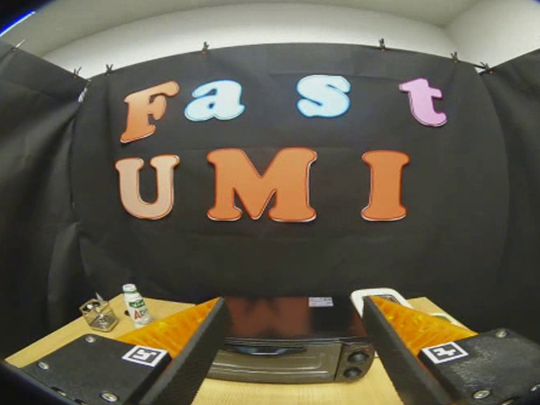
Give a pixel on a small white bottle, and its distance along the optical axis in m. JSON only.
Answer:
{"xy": [136, 304], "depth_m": 0.596}

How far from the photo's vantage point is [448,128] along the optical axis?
0.865 m

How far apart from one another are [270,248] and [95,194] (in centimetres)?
83.2

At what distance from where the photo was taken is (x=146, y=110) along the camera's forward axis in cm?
101.0

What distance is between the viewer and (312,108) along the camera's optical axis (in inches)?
36.57

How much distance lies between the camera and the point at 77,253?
3.287 feet

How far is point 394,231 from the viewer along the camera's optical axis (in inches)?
35.20

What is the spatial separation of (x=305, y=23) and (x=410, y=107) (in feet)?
2.764

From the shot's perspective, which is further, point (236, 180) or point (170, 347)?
point (236, 180)

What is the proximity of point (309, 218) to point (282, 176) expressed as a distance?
0.653ft

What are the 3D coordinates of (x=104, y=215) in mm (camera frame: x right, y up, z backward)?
(-754, -58, -1028)

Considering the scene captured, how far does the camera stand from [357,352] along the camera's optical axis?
15.08 inches

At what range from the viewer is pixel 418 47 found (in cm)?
107.3

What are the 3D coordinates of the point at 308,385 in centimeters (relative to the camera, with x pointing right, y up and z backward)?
(6.5, -41.0, -39.5)

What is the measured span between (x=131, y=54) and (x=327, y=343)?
175.3cm

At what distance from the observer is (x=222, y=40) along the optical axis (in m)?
1.148

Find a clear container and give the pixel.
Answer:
(99, 313)

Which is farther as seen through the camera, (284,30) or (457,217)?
(284,30)

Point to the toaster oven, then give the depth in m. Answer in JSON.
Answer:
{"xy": [293, 349], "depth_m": 0.387}
